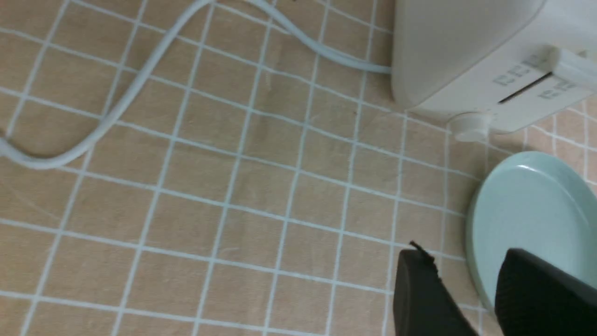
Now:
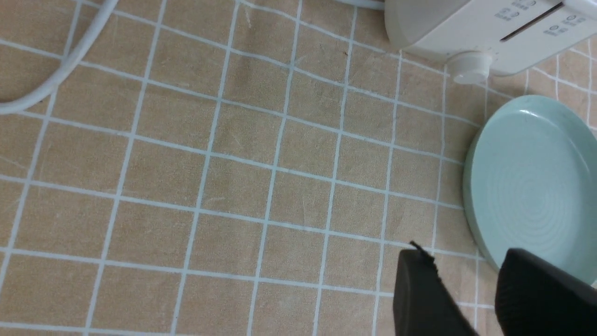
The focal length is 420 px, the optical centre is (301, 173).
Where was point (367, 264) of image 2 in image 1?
[373, 314]
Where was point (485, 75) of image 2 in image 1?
[484, 134]
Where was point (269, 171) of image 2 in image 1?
[281, 222]
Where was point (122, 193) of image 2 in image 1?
[144, 243]
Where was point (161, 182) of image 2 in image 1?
[181, 232]
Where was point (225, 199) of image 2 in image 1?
[240, 249]
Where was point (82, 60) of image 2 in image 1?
[118, 120]
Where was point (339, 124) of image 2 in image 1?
[348, 178]
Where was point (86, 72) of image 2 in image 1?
[121, 131]
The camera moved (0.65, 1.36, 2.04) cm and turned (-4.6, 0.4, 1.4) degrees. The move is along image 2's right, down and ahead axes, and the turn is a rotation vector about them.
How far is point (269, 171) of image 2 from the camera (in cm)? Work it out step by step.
Same point in image 1: (281, 222)
Lens distortion: small
Corrected for the turn = (281, 222) rotated by (4.6, -0.4, -1.4) degrees = (279, 189)
Disparity in y = 189 − 171 = 18 px
Pixels from centre = 189 − 173 = 16 px
Depth = (focal length × move down − pixels from centre × move ahead) / disparity = (420 × 1.36 − 16 × 2.04) / 18 = (571.2 − 32.64) / 18 = 538.56 / 18 = 29.9 cm
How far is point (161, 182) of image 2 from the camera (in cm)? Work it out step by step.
Same point in image 1: (181, 232)
Lens distortion: small
Corrected for the turn = (181, 232) rotated by (4.6, -0.4, -1.4) degrees = (180, 201)
Disparity in x = 180 − 161 = 19 px
Pixels from centre = 180 − 301 = -121 px
Depth = (focal length × move right − pixels from centre × move ahead) / disparity = (420 × 0.65 − (-121) × 2.04) / 19 = (273 − (-246.84)) / 19 = 519.84 / 19 = 27.4 cm
